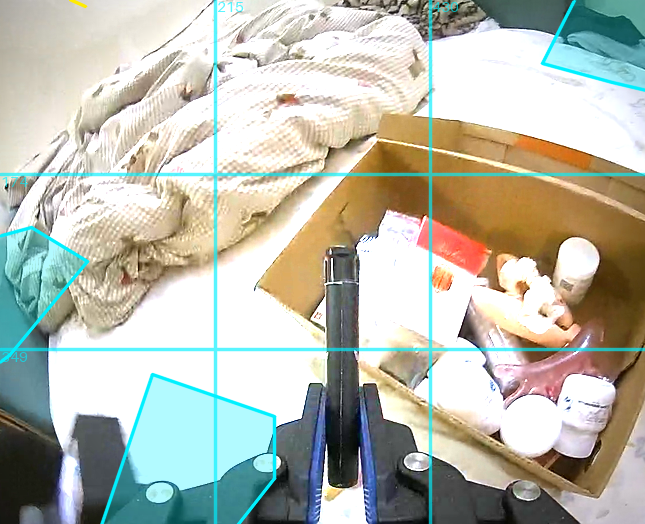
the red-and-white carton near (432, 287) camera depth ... 24.9 cm
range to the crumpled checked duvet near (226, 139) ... 39.8 cm
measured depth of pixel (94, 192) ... 42.1 cm
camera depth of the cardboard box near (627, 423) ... 12.2 cm
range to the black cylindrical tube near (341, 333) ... 10.4 cm
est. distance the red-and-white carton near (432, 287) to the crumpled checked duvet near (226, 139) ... 29.8 cm
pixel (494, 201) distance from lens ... 27.6 cm
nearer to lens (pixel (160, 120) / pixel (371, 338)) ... pixel (371, 338)
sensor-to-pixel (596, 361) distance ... 19.5 cm
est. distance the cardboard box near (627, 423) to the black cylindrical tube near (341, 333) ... 17.3 cm
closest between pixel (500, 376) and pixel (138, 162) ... pixel (500, 376)
